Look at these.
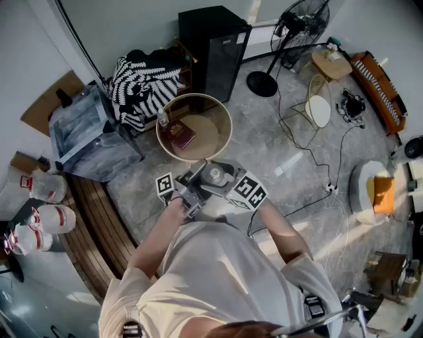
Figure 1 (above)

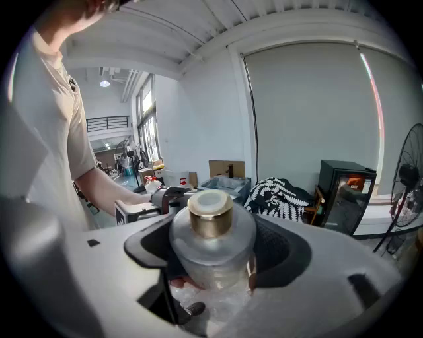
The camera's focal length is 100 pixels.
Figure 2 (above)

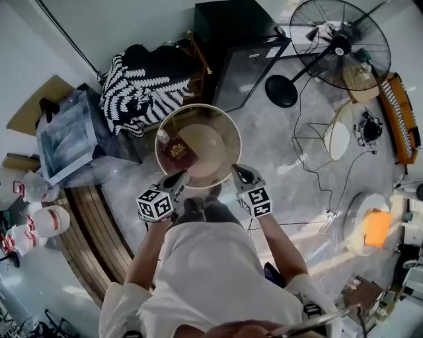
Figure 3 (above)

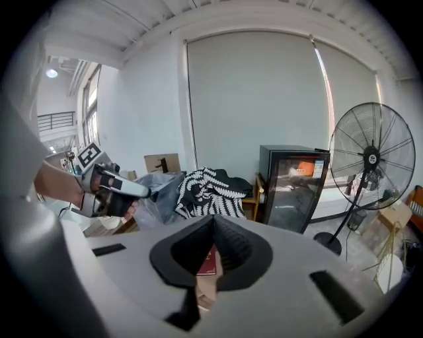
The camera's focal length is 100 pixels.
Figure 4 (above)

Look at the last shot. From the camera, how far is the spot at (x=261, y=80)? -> I'd say 857 mm.
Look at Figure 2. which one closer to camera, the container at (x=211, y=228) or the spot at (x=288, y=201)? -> The container at (x=211, y=228) sits closer.
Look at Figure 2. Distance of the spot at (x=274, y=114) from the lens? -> Looks like 1096 mm.
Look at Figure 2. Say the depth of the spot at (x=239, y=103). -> Close to 1141 mm.
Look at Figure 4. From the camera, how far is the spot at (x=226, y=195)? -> That's 708 mm.
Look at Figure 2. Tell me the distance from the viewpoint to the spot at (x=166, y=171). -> I'd say 2509 mm.
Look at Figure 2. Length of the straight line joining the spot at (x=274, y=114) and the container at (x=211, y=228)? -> My estimate is 1503 mm.
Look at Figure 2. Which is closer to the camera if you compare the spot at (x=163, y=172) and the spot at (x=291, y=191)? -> Pretty sure it's the spot at (x=291, y=191).
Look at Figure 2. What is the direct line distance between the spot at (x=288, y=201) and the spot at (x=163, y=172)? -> I'd say 2789 mm.
